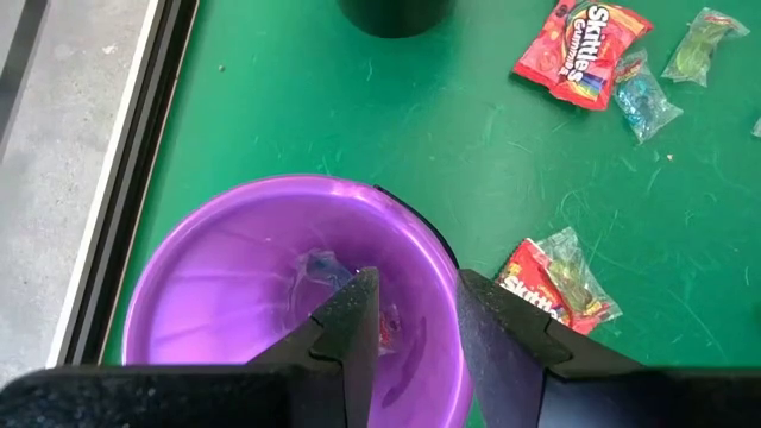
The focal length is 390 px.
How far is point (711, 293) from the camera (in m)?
0.301
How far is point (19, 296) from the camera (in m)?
1.194
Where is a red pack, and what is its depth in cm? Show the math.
Position in the image: (590, 30)
Endpoints: (544, 25), (615, 66)
Size in pixels = sqrt((615 - 544)^2 + (66 - 25)^2) = 82 px
Actual size: about 6.5 cm
Distance from the camera = focal length * actual size / size in pixels = 390 * 6.5 / 82 = 30.9 cm
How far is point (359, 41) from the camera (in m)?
0.328
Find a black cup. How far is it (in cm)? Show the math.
Position in the image: (378, 19)
Endpoints: (350, 19), (441, 19)
Size in pixels = 441 - 350 = 91 px
Actual size: about 7.6 cm
Distance from the camera = focal length * actual size / size in pixels = 390 * 7.6 / 91 = 32.6 cm
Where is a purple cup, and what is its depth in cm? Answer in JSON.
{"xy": [212, 313], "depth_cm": 23.5}
